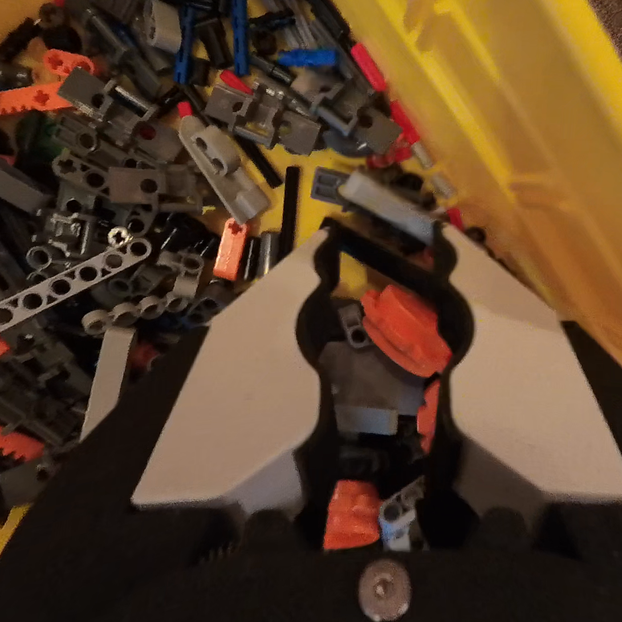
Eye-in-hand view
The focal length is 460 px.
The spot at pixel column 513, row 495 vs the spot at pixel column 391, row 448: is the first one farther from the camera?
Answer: No.
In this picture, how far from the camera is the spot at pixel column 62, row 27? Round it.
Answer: It's roughly 0.15 meters from the lens.
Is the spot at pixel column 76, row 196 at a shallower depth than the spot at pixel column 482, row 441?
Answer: No.
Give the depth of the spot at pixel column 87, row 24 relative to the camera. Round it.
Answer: I'd say 0.15 meters.
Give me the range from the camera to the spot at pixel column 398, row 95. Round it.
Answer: Somewhere near 0.14 meters.
